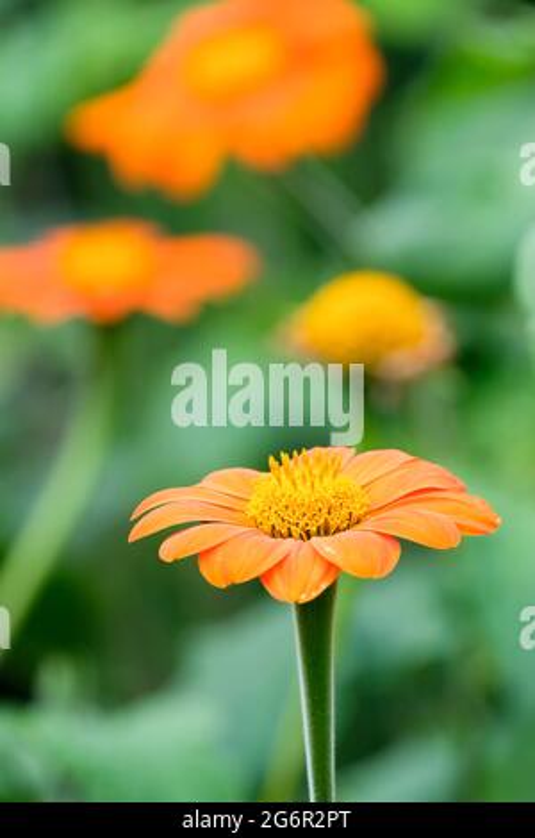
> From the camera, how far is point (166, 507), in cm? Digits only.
50.1
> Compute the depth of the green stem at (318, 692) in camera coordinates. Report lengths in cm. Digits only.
51.5
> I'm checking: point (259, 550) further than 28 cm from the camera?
yes
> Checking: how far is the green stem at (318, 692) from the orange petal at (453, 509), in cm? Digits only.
5.0
